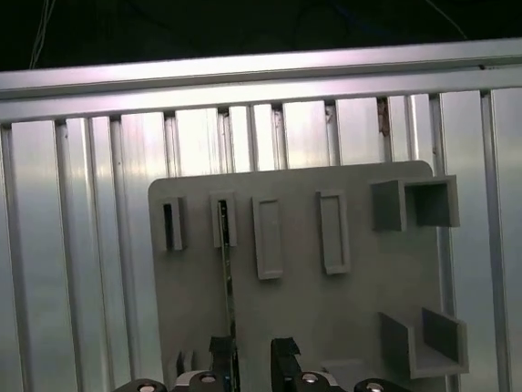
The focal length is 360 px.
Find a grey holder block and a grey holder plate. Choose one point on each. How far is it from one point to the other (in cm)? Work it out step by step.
Grey holder block: pixel (429, 348), depth ≈ 25.0 cm
Grey holder plate: pixel (318, 269), depth ≈ 26.0 cm
Difference in the image plane ≈ 9.4 cm
Depth difference = 26.0 − 25.0 = 1.0 cm
Total distance = √(difference in the image plane² + depth difference²) = √(9.4² + 1.0²) = 9.5 cm
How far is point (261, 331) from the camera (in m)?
0.259
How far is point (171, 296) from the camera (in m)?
0.258
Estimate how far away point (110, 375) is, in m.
0.265
